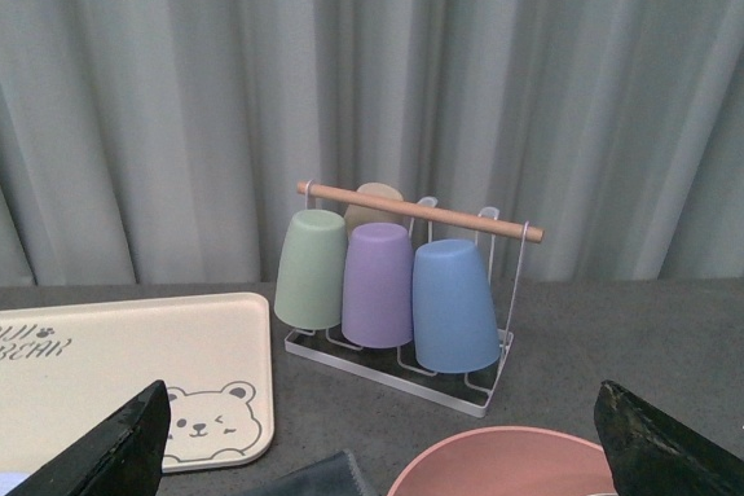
gripper lateral delta to the pink bowl located at x=485, y=478: Right by 9.9 cm.
vertical error from the gripper axis to the pink bowl located at x=485, y=478, wrist view: Down by 22.8 cm.
the pink bowl located at x=485, y=478 approach depth from fingertips: 16.3 cm.
